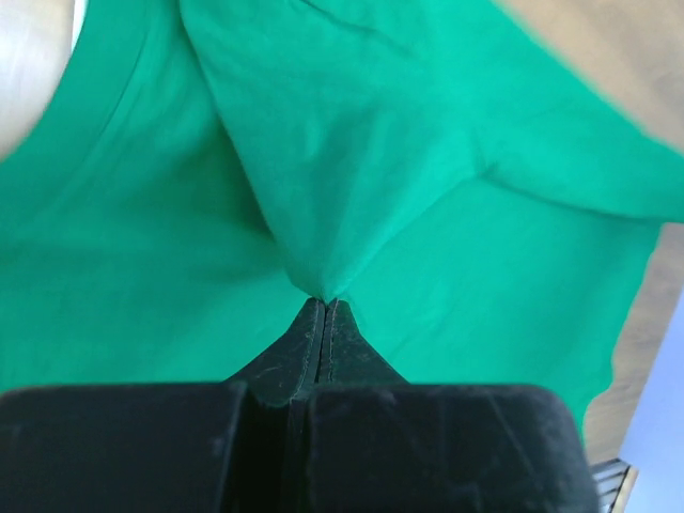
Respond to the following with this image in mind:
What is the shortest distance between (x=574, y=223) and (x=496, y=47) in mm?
191

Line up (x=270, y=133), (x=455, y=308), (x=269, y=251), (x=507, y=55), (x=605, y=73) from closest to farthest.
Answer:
(x=270, y=133), (x=269, y=251), (x=507, y=55), (x=455, y=308), (x=605, y=73)

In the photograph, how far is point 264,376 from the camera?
0.081m

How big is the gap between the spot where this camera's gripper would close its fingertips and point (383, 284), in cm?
12.8

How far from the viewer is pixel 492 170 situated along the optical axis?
0.980 ft

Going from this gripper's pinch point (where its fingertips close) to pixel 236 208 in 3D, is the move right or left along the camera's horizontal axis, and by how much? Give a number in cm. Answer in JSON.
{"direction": "left", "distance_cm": 4.8}

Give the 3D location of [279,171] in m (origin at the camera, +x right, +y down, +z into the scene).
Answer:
(-0.032, -0.044, 0.204)

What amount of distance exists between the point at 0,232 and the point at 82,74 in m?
0.068

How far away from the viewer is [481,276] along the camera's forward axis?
0.329 m

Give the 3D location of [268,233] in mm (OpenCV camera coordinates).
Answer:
(-40, -15, 220)

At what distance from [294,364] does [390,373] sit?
2.0 centimetres

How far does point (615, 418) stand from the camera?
0.593m

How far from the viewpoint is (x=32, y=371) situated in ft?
0.580

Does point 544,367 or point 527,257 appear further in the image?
point 544,367

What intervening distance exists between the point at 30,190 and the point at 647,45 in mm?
482

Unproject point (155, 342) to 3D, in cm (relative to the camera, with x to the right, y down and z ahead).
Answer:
(-9.2, 3.9, 20.2)

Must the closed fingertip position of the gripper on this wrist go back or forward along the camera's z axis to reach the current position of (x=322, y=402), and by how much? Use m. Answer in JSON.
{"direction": "back", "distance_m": 0.114}

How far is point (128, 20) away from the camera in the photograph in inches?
6.41

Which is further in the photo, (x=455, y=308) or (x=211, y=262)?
(x=455, y=308)

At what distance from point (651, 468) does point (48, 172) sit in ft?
2.815

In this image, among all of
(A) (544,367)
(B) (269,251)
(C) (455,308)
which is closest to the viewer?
(B) (269,251)

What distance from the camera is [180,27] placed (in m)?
0.174

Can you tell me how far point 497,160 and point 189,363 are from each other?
241 mm

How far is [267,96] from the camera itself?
0.657 feet

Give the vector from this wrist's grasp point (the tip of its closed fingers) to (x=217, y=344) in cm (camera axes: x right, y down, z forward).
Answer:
(-6.2, 2.7, 7.1)

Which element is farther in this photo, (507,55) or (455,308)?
(455,308)

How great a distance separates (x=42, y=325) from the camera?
17.4cm
